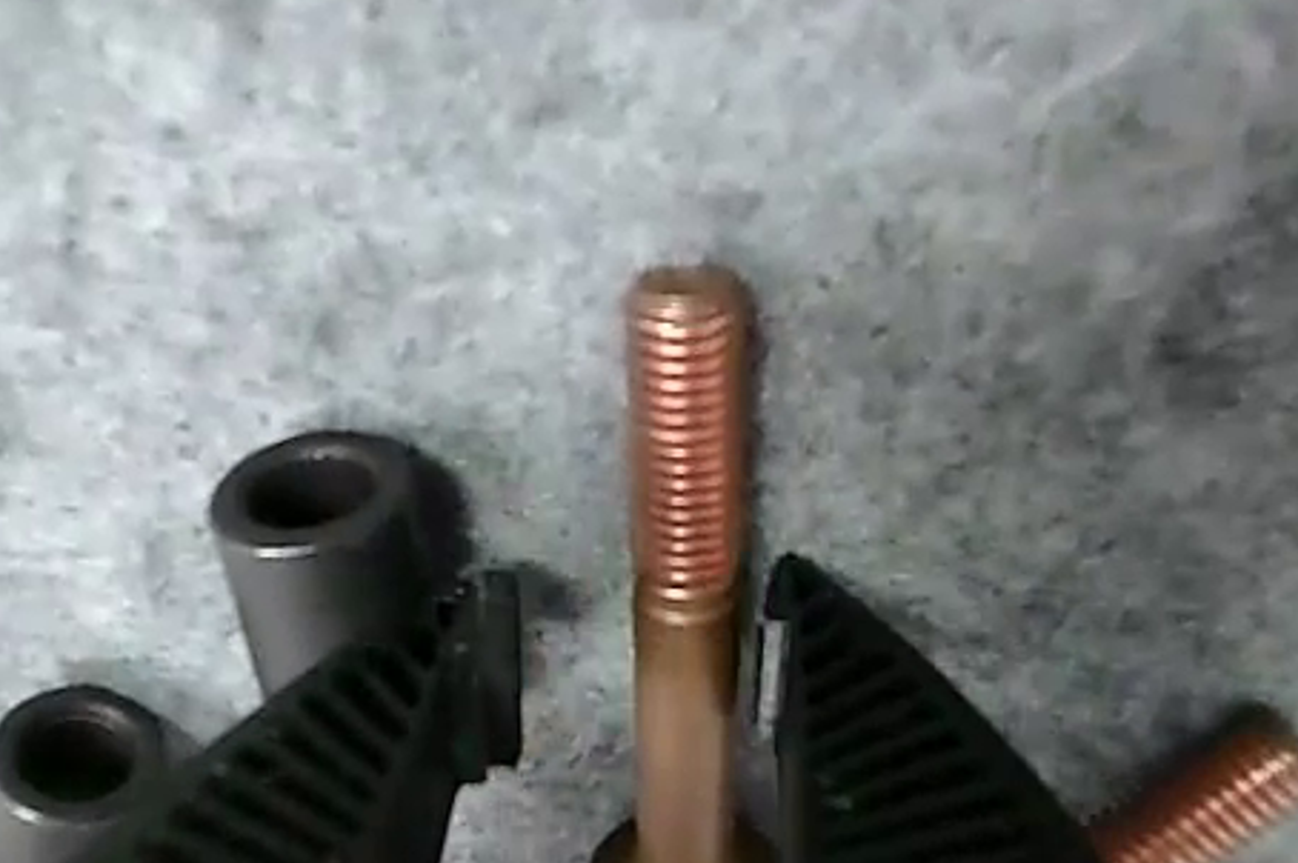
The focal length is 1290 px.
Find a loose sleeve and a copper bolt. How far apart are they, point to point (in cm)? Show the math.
Loose sleeve: pixel (321, 544), depth ≈ 11.2 cm
Copper bolt: pixel (684, 558), depth ≈ 11.6 cm
Offset across the image ≈ 3.2 cm
Depth offset = 11.6 - 11.2 = 0.4 cm
Straight-line distance = √(offset across the image² + depth offset²) = √(3.2² + 0.4²) = 3.2 cm
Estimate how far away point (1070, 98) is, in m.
0.09
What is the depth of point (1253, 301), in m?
0.10
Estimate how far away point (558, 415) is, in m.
0.12
